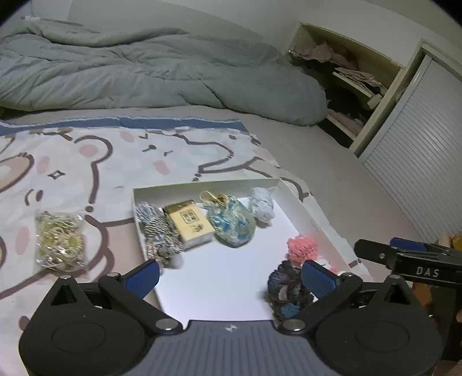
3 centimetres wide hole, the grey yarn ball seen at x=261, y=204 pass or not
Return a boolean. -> False
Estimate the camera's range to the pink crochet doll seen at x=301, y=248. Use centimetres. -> About 35.0 centimetres.
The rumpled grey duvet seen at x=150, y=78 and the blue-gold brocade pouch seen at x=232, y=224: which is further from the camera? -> It would be the rumpled grey duvet.
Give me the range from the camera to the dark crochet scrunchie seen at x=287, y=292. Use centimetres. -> The depth is 27.8 centimetres.
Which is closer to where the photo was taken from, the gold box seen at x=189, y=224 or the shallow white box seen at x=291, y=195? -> The gold box is nearer.
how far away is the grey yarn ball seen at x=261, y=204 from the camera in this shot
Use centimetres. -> About 39.2 centimetres.
